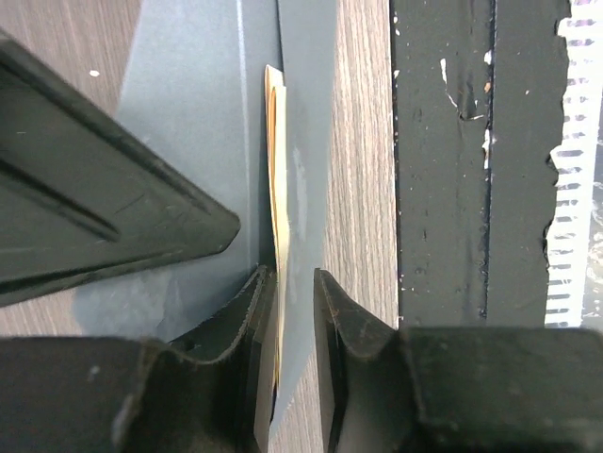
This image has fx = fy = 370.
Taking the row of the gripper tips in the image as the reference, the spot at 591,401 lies below it.
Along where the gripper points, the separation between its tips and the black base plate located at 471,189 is 94 millimetres.
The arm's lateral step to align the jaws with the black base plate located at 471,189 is 116 millimetres right.
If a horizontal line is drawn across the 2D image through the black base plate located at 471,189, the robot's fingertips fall below it.
